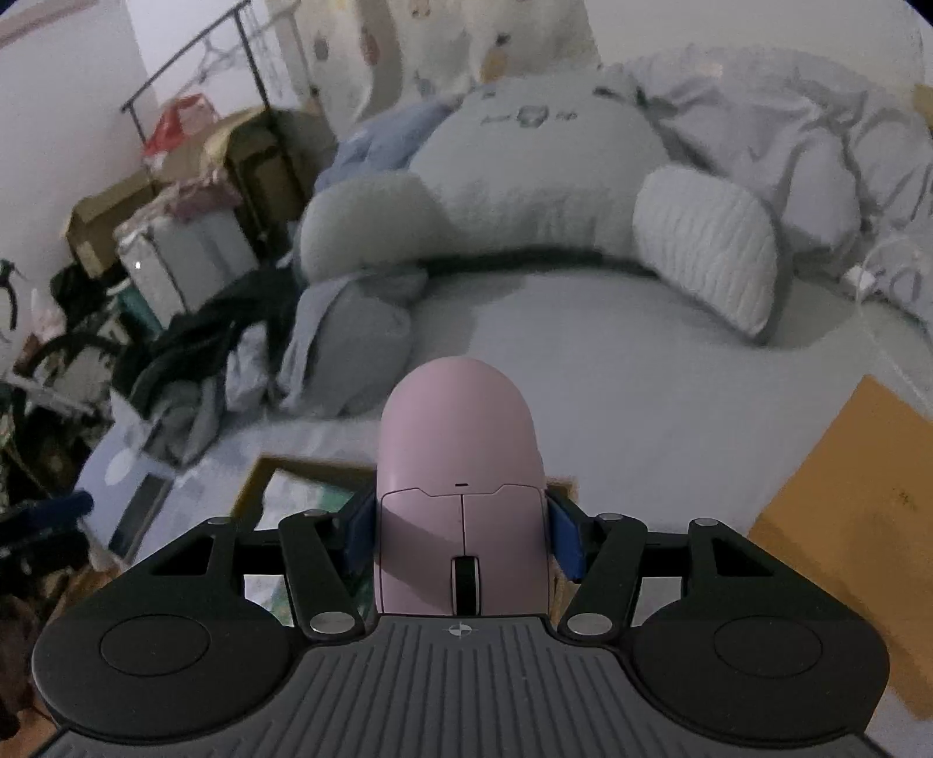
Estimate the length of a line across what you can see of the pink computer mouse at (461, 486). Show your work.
Physical size ~ 4.9 cm
Edges: (376, 486), (544, 486)
Size in pixels = 544 - 376 = 168 px
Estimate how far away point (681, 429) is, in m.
0.42
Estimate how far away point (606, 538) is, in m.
0.09
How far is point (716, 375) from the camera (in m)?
0.46
